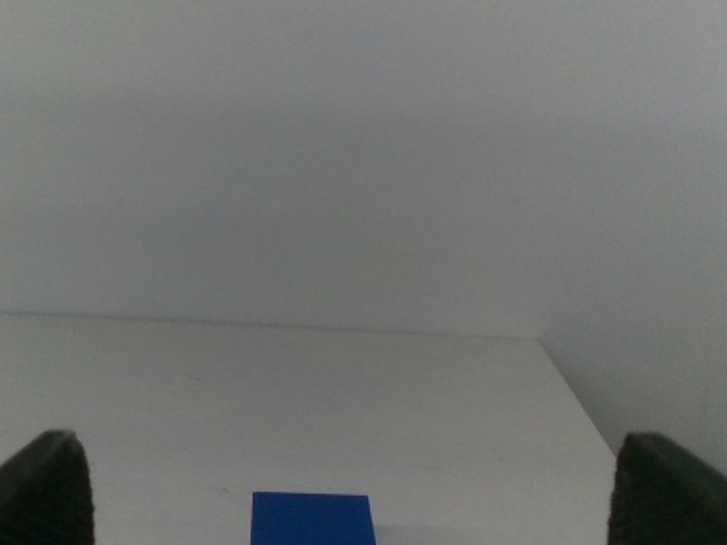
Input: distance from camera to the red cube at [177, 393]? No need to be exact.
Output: I can't spot any red cube.
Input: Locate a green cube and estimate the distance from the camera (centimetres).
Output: I can't spot any green cube.
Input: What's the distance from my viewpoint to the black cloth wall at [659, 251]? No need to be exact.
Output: I can't find the black cloth wall in this picture.
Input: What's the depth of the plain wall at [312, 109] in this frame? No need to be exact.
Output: 62 cm
